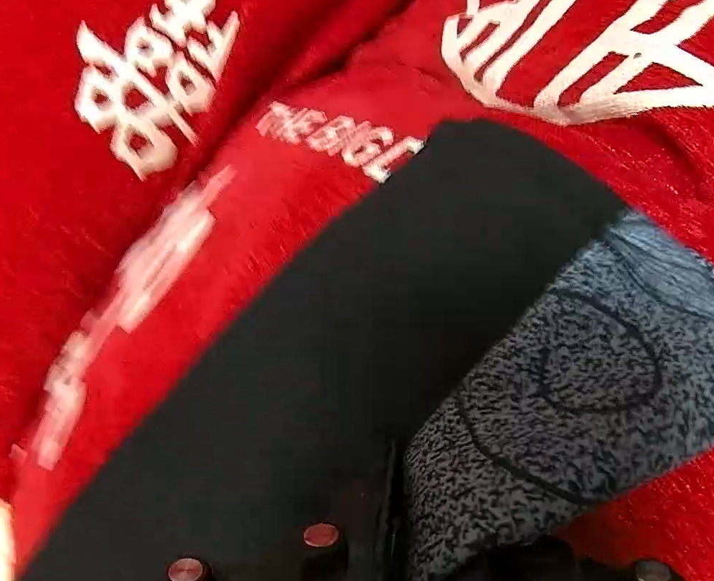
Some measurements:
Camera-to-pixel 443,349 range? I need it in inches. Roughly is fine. 5 inches
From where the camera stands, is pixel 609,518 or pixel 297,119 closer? pixel 609,518
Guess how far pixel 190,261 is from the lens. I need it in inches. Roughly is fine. 12 inches
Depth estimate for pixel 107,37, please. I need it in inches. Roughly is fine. 14 inches
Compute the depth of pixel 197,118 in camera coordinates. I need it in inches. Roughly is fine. 16 inches
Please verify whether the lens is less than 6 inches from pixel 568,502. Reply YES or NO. YES
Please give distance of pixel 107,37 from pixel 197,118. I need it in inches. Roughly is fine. 6 inches
